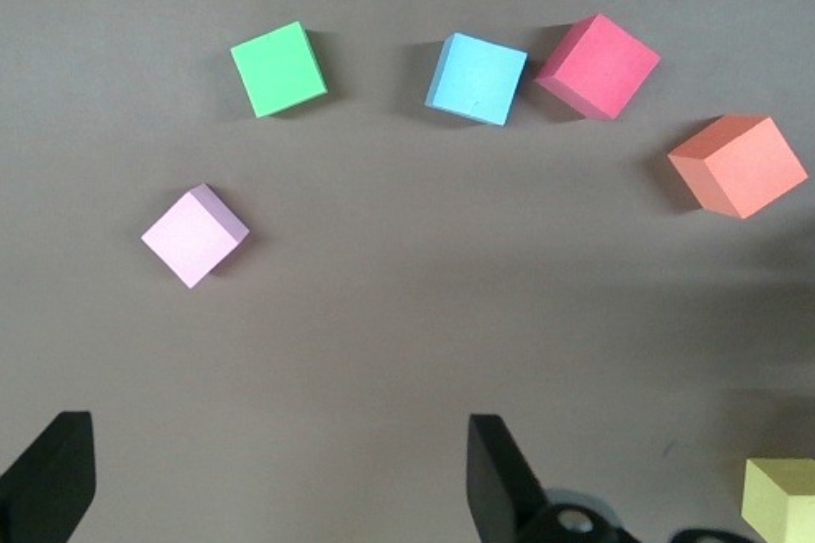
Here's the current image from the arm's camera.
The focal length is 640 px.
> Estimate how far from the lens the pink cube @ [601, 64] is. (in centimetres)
about 50 centimetres
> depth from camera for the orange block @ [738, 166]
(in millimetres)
about 507 millimetres
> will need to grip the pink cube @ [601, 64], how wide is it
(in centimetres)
about 7 centimetres
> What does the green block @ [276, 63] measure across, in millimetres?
about 60 millimetres
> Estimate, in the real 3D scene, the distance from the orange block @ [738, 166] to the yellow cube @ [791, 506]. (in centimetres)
about 31 centimetres
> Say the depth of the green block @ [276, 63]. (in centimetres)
about 51 centimetres
